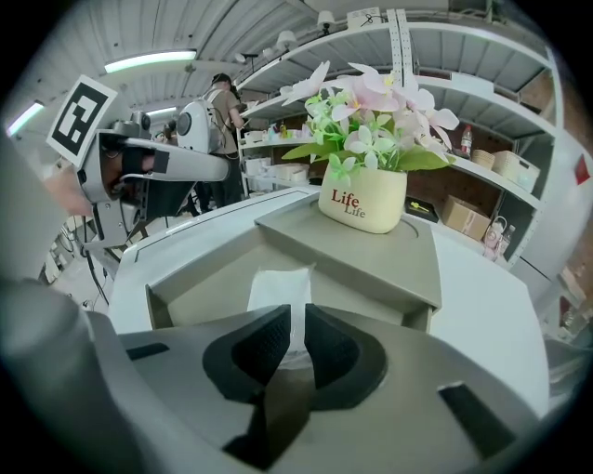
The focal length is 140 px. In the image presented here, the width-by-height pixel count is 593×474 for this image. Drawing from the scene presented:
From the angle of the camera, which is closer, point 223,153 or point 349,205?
point 349,205

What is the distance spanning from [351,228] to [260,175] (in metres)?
1.814

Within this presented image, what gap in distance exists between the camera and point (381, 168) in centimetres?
13.8

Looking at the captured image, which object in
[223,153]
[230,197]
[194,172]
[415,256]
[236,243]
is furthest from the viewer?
[230,197]

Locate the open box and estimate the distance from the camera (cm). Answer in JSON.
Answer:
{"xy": [185, 278], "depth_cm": 14.2}

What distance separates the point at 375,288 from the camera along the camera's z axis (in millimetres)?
118

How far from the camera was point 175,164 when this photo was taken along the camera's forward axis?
3.52 inches

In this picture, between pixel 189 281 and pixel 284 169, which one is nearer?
pixel 189 281

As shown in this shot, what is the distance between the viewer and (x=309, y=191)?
1.593 feet

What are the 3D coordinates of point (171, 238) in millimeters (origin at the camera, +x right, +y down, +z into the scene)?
(-276, 3, 252)

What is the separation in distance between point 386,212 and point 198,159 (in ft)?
0.671

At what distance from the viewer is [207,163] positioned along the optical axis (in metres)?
0.110

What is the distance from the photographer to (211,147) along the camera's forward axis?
947 millimetres

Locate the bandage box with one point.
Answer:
(280, 288)

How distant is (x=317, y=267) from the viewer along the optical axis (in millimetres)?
159

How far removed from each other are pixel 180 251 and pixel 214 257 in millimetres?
114

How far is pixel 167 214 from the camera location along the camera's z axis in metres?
0.135

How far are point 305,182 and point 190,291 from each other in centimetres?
139.0

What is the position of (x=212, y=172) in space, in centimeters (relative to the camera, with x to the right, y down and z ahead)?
(-8.1, -6.2, 11.7)
